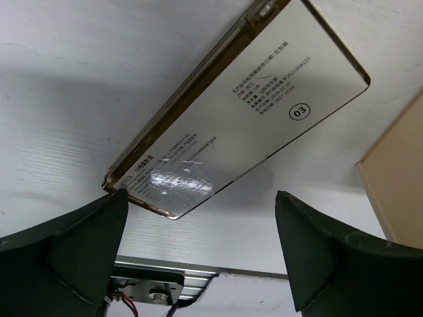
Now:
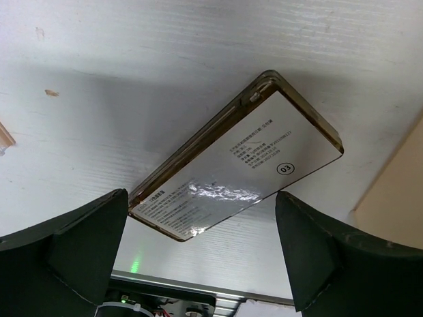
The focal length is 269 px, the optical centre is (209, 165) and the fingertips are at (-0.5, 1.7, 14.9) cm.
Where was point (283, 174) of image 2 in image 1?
[296, 119]
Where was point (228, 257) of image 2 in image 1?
[206, 225]
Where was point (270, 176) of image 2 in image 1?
[281, 123]
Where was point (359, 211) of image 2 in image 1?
[366, 164]
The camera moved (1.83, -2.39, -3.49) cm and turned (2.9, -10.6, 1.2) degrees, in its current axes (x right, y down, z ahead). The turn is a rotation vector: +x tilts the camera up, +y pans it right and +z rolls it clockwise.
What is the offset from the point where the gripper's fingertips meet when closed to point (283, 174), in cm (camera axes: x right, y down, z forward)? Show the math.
Match in image 1: (296, 119)
Lens distortion: small
Without the rotation = (296, 119) rotated by (-2.9, 10.6, -1.2) degrees = (353, 127)
Disparity in x = 353 - 283 = 70 px
Pixels from centre = 353 - 209 = 144 px
Depth = (focal length * move right - pixels from centre * move ahead) / disparity = (269 * 1.83 - 144 * (-3.49)) / 70 = (492.27 - (-502.56)) / 70 = 994.83 / 70 = 14.2 cm
Right of the camera = (x - centre x) * depth / focal length = (283 - 209) * 14.2 / 269 = 3.9 cm
Down from the camera = (y - centre y) * depth / focal length = (174 - 165) * 14.2 / 269 = 0.5 cm
From the fingertips = (right, down, depth) - fingertips = (3.9, 0.5, 14.2) - (-0.5, 1.7, 14.9) = (4.4, -1.2, -0.7) cm
Between the fingers? maybe
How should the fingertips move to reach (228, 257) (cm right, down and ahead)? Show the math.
Match in image 1: (206, 225)
Lens distortion: small
Without the rotation = (206, 225) rotated by (-2.9, 10.6, -1.2) degrees = (258, 240)
Disparity in x = 258 - 228 = 30 px
Pixels from centre = 258 - 209 = 49 px
Depth = (focal length * move right - pixels from centre * move ahead) / disparity = (269 * 1.83 - 49 * (-3.49)) / 30 = (492.27 - (-171.01)) / 30 = 663.28 / 30 = 22.1 cm
Right of the camera = (x - centre x) * depth / focal length = (228 - 209) * 22.1 / 269 = 1.6 cm
Down from the camera = (y - centre y) * depth / focal length = (257 - 165) * 22.1 / 269 = 7.6 cm
From the fingertips = (right, down, depth) - fingertips = (1.6, 7.6, 22.1) - (-0.5, 1.7, 14.9) = (2.1, 5.9, 7.2) cm
Between the fingers? no
